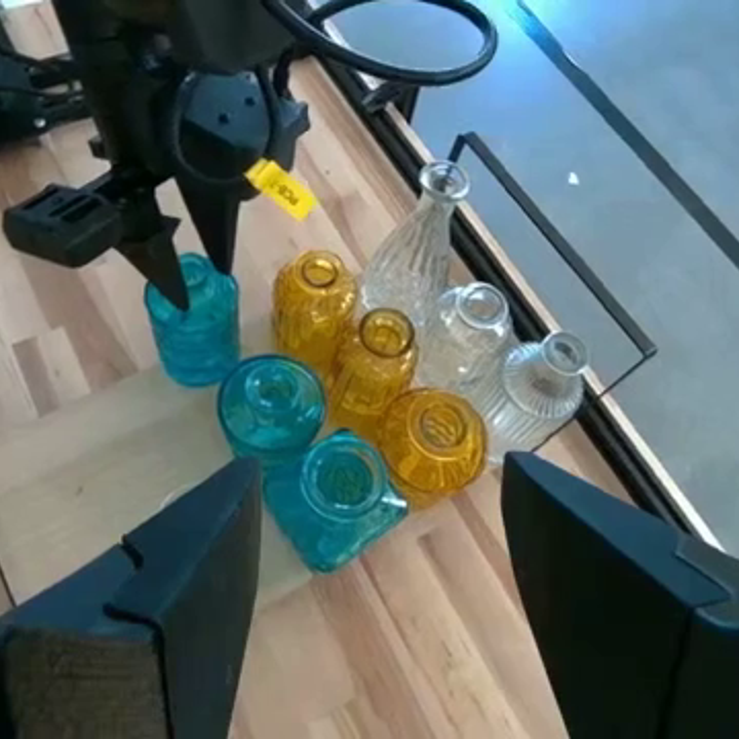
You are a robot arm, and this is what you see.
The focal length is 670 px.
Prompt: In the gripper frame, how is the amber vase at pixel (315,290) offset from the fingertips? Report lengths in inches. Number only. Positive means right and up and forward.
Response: -0.6, -2.1, 13.5

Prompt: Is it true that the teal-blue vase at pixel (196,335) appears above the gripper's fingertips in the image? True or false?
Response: true

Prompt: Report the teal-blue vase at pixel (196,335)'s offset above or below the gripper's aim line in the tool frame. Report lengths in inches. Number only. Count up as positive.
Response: -3.0

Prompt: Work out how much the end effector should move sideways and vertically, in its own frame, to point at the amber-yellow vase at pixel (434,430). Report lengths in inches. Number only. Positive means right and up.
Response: 2.3, -4.8

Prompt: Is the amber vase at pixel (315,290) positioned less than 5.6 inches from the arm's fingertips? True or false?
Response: false

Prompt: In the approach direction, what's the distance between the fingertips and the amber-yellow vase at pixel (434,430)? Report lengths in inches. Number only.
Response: 10.8

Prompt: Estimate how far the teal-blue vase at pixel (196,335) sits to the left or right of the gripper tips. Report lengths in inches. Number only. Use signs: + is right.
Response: -3.6

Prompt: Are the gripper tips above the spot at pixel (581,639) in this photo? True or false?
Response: true

